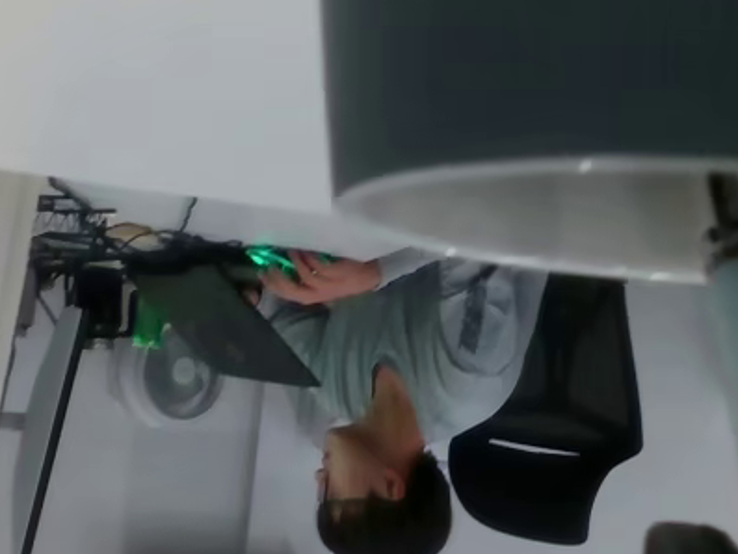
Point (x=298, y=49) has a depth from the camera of 0.40 m.
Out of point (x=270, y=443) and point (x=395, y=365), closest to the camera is point (x=395, y=365).
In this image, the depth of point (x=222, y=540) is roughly 3.47 m.
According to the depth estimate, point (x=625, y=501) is 3.69 m from the camera.
